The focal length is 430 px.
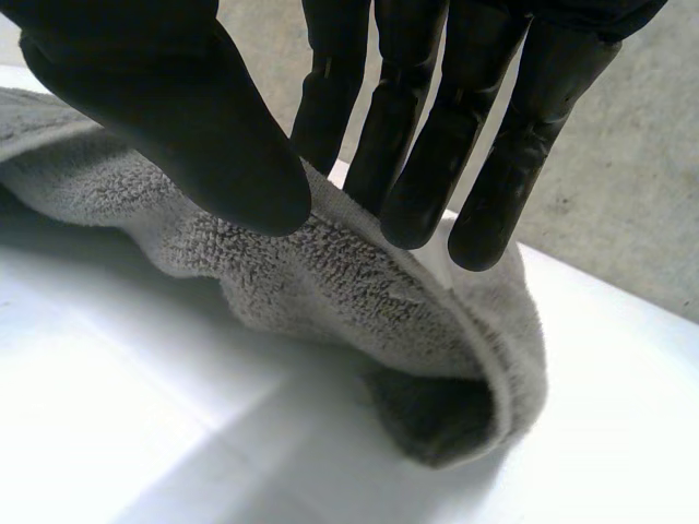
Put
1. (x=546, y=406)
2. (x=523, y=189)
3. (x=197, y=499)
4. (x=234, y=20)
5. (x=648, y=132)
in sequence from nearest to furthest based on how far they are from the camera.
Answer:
(x=523, y=189) < (x=197, y=499) < (x=546, y=406) < (x=648, y=132) < (x=234, y=20)

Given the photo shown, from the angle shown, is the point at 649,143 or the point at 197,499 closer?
the point at 197,499

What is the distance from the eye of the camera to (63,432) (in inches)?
6.23

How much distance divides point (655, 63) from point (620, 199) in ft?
0.530

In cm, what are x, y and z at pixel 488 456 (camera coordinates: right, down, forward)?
(7.3, 10.1, 21.8)

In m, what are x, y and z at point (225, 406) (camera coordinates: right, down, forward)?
(-0.054, 0.067, 0.193)

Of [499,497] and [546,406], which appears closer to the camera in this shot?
[499,497]

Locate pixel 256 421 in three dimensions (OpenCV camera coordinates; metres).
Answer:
(-0.040, 0.073, 0.191)

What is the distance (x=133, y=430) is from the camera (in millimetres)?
169

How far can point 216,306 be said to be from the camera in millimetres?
252

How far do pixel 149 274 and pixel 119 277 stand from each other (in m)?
0.017

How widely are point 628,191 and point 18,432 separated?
2.097 ft

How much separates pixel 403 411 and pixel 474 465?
0.143 ft

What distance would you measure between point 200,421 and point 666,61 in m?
0.618

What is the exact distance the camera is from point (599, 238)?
57.7 cm

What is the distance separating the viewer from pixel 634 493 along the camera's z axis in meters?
0.227

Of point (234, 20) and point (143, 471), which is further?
point (234, 20)

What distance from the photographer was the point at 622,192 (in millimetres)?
552

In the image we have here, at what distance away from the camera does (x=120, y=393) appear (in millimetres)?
181

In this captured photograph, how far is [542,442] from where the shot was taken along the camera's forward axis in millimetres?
242

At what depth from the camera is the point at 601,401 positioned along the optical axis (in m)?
0.302

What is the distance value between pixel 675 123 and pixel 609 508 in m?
0.487

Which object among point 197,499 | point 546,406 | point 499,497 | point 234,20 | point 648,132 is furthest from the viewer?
point 234,20
